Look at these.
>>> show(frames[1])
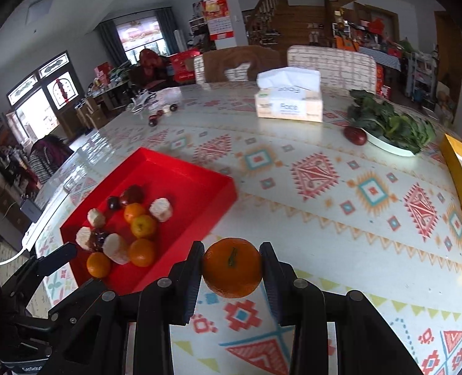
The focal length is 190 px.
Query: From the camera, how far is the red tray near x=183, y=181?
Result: 296 mm
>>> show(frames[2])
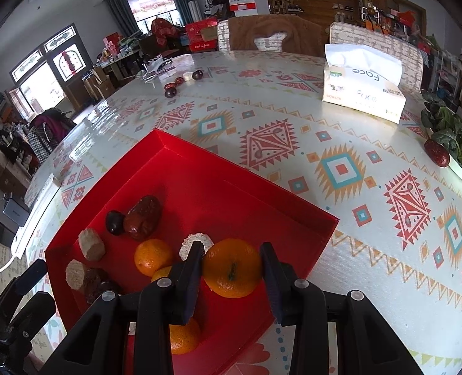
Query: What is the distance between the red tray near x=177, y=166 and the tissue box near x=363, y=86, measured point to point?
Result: 290 mm
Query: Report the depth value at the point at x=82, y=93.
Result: 3082 mm
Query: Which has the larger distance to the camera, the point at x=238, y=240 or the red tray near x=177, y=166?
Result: The red tray near x=177, y=166
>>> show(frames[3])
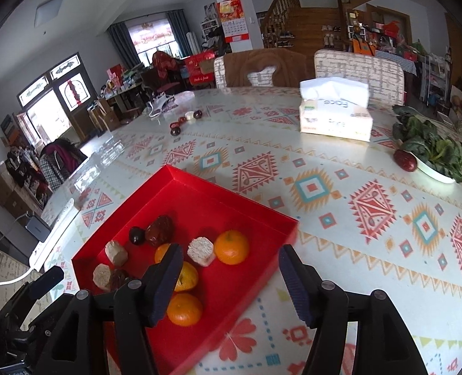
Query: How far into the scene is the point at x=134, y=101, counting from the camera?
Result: 3395 mm
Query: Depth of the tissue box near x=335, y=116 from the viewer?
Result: 285 mm
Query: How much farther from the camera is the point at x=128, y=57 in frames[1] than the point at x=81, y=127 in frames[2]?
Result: 3688 mm
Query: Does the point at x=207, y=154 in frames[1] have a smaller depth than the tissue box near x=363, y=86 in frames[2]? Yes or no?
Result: No
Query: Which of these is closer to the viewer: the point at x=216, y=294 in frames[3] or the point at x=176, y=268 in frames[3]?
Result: The point at x=176, y=268 in frames[3]
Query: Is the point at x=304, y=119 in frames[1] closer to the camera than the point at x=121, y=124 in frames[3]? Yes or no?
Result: Yes
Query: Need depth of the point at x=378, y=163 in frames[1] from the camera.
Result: 246 mm
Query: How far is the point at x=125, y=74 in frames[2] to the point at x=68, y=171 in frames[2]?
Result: 4133 mm
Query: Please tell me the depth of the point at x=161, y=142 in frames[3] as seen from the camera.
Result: 472 mm
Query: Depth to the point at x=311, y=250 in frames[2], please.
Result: 139 mm
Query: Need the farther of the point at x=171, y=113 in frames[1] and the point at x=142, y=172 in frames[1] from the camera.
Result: The point at x=171, y=113 in frames[1]
